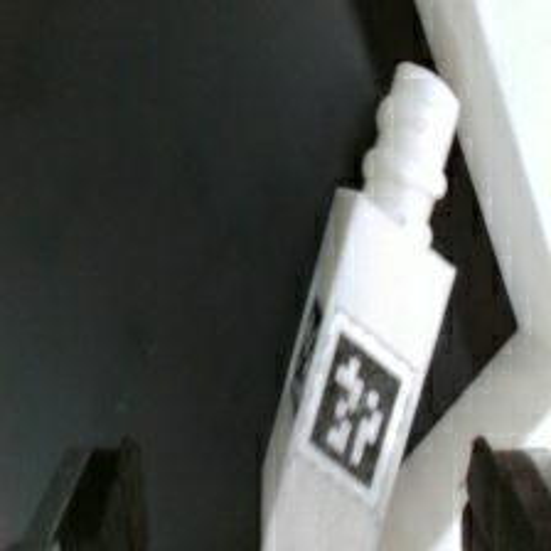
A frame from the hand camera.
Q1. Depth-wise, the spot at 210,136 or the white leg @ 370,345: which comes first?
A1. white leg @ 370,345

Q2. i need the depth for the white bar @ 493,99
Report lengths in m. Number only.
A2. 0.109

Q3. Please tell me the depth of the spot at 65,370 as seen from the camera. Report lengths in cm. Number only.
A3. 13.3

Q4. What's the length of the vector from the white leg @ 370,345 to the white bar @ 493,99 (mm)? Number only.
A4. 52

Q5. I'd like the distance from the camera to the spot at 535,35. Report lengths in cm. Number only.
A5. 10.3

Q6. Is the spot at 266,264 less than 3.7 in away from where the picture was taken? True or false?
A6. False

